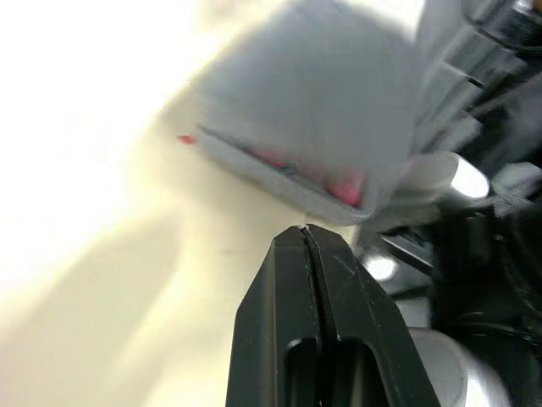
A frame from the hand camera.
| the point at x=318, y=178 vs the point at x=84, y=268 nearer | The point at x=84, y=268 |
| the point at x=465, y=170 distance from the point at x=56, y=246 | 384 mm |
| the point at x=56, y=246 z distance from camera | 144 mm |
